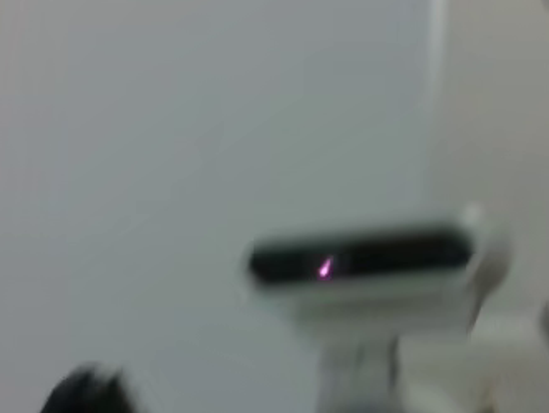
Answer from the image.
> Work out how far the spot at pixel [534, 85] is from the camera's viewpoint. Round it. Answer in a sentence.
Along the camera's viewing axis, the spot at pixel [534, 85] is 187 centimetres out.
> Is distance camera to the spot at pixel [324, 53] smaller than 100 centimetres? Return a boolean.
True
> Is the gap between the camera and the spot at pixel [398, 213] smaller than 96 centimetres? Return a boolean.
True
